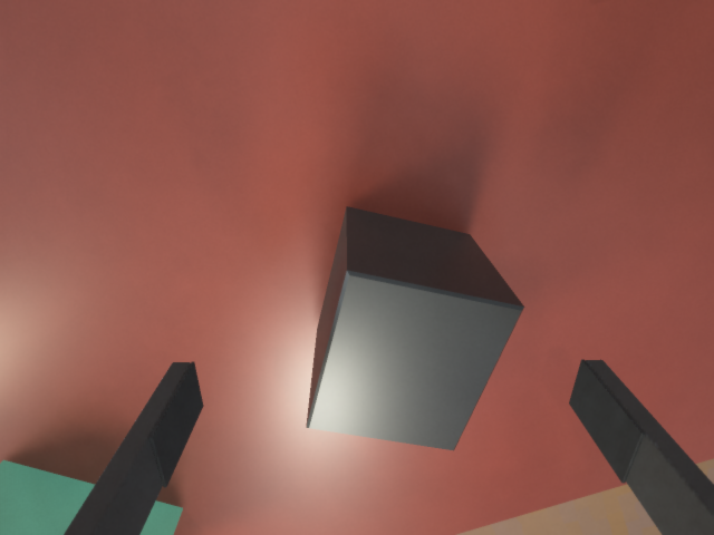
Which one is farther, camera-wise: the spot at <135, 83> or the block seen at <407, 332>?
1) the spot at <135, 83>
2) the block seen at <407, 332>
1

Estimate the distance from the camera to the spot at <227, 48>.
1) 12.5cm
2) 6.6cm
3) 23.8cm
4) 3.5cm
1

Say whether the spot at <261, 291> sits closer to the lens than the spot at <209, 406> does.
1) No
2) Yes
2

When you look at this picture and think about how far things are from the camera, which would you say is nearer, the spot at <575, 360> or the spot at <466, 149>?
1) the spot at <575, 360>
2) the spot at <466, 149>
2

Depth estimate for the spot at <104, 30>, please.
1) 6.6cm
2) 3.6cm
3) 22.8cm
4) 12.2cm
4

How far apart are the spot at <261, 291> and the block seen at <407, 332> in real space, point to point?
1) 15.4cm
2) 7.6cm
2

